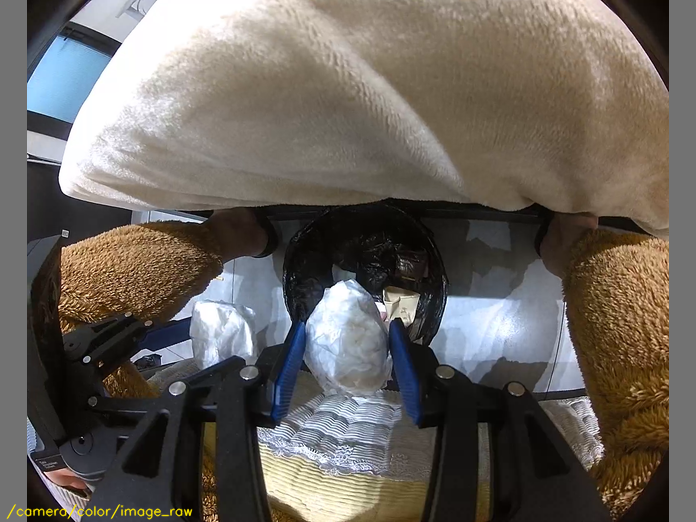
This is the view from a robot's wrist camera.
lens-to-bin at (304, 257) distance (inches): 16
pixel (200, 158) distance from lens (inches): 4
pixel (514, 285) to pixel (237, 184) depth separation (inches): 10
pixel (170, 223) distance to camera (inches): 11
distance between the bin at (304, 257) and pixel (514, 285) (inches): 15
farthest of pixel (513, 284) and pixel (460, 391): pixel (513, 284)
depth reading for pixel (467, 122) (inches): 3
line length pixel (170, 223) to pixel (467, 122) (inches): 14
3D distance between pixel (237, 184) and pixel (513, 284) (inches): 18
